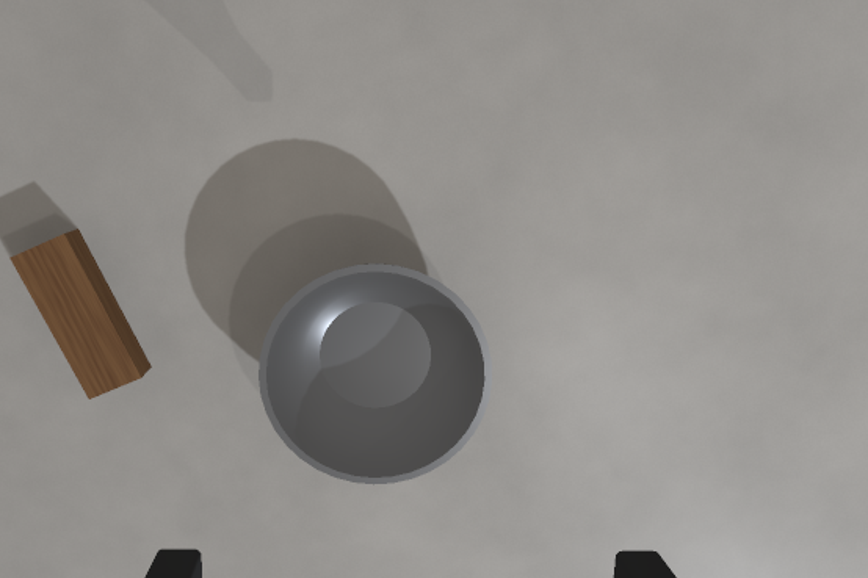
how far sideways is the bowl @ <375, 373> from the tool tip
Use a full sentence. Measured left/right from the fingertips, the bowl @ <375, 373> sits 0.002 m left.
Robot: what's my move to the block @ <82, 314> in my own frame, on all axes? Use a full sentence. To land the fingertips on the block @ <82, 314>, translate the gripper 0.123 m left, 0.011 m up and 0.171 m forward.
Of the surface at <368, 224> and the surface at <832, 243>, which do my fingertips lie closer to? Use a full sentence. The jaws are nearer to one of the surface at <368, 224> and the surface at <832, 243>, namely the surface at <368, 224>.
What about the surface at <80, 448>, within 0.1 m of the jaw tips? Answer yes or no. no
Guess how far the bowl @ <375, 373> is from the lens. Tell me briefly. The depth of the bowl @ <375, 373> is 0.310 m.
